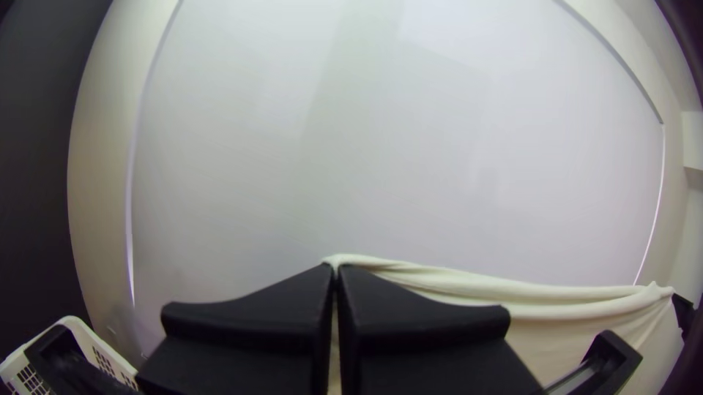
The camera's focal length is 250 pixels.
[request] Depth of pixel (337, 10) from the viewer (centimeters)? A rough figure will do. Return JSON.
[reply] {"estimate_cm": 36}
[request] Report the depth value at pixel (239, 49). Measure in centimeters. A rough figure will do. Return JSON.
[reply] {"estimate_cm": 40}
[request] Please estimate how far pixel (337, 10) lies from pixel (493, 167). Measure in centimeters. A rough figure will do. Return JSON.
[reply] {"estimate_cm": 39}
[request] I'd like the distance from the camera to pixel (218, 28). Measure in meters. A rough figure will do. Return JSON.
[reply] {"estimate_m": 0.41}
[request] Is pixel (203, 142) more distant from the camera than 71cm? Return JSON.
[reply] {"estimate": false}
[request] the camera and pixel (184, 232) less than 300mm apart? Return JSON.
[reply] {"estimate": false}
